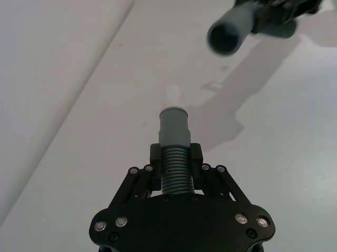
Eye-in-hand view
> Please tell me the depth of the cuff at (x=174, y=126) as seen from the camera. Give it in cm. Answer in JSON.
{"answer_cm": 16.0}
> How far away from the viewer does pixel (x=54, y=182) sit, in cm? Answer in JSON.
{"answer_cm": 27.9}
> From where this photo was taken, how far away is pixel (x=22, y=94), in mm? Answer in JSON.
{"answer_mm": 333}
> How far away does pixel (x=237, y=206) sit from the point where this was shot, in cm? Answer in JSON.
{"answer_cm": 10.0}
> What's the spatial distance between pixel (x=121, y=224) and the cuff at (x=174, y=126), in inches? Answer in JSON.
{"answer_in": 3.4}
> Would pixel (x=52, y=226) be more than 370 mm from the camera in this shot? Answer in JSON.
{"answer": false}
